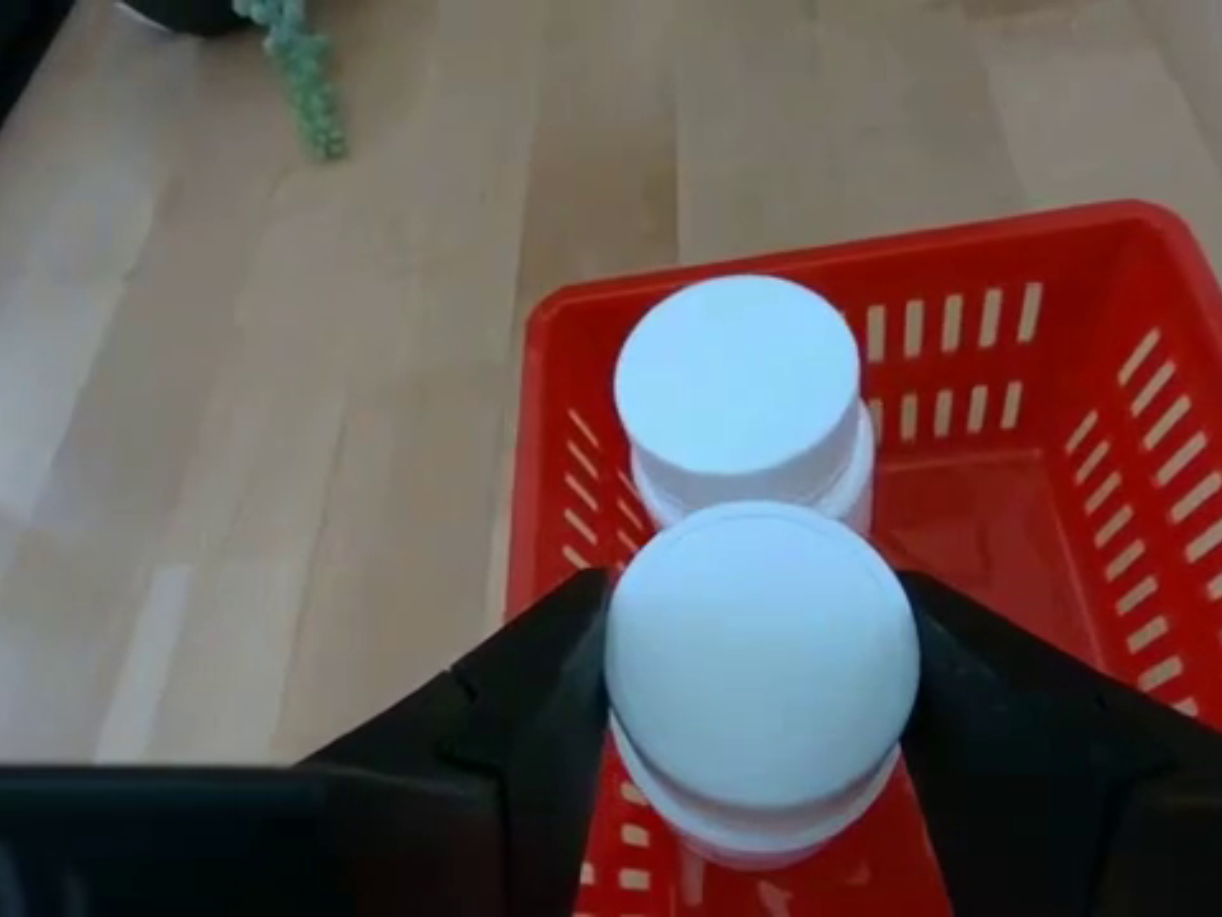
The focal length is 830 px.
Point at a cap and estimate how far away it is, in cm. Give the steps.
Pixel: (762, 640)
Edge pixels: (607, 655), (917, 655)
Span in the image = 917 - 607 = 310 px
Actual span ≈ 3.4 cm
Distance = focal length · actual span / span in the image = 830 · 3.4 / 310 = 9.1 cm
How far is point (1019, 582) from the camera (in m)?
0.174
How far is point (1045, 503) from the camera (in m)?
0.181
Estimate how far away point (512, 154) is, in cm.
26.9
